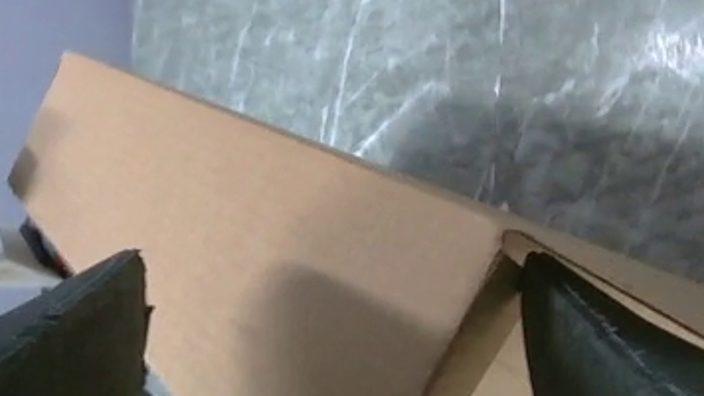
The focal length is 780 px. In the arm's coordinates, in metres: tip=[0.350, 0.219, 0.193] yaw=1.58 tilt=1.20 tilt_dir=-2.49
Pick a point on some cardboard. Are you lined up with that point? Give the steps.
Cardboard: at (333, 297)
Going straight down, the gripper lands at: (330, 273)
Error right in the picture ≈ 0.007 m
Error up in the picture ≈ -0.003 m
Picture right, in the arm's axes = (cos(yaw), sin(yaw)) = (cos(1.58), sin(1.58)) = (-0.009, 1.000)
Picture up, in the arm's axes = (-sin(yaw), cos(yaw)) = (-1.000, -0.009)
Move = error right × picture right + error up × picture up = 0.007 × (-0.009, 1.000) + (-0.003) × (-1.000, -0.009) = (0.003, 0.007) m
Goal = tip + move = (0.350, 0.219) + (0.003, 0.007) = (0.353, 0.226) m
Distance to move = √(0.003² + 0.007²) = 0.008 m
Lined up (within 0.02 m)? 0.008 < 0.02, so yes
